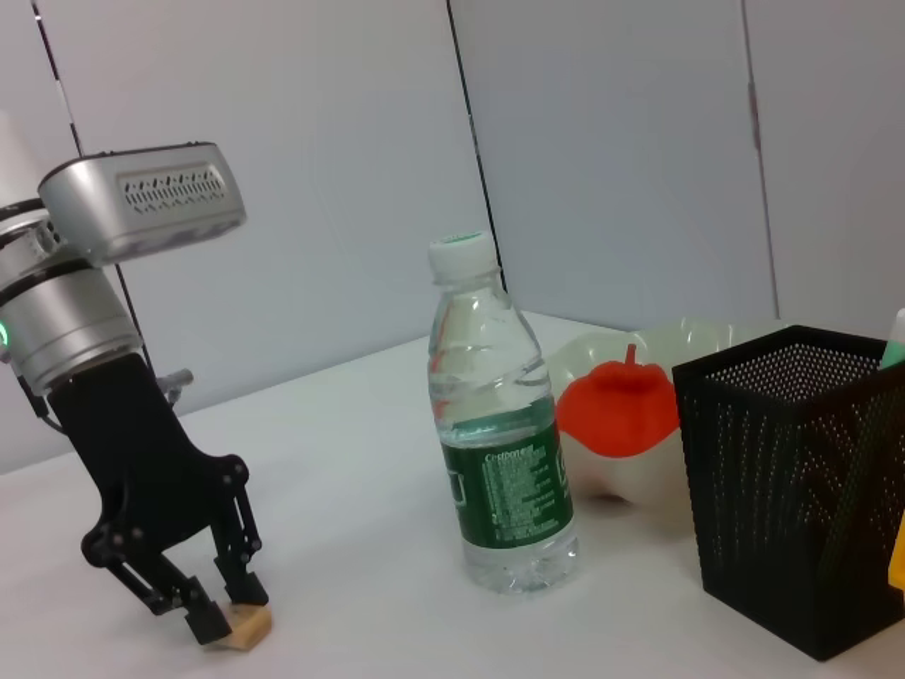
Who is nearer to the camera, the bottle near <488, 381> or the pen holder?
The pen holder.

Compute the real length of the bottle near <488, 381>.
Approx. 177 mm.

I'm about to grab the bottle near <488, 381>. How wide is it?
Approx. 59 mm.

